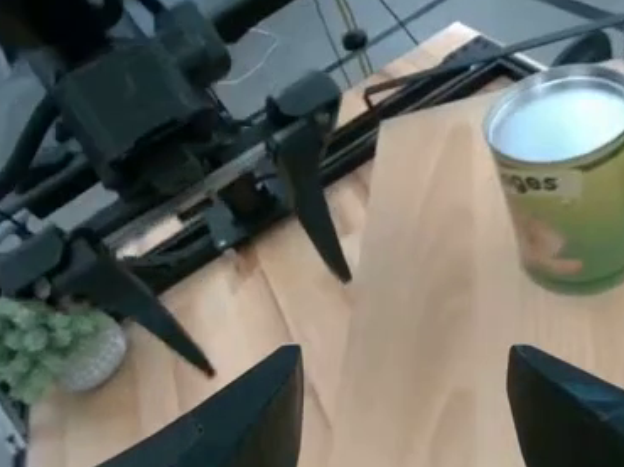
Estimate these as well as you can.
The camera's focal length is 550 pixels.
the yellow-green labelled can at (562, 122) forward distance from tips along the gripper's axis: 16.1 cm
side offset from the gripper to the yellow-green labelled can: right 8.0 cm
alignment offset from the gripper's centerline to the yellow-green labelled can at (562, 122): right 8.0 cm, up 3.3 cm
